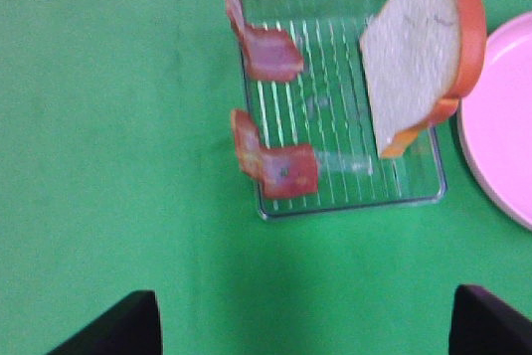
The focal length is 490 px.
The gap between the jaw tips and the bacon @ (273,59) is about 32 centimeters.
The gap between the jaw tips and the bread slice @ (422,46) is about 26 centimeters.
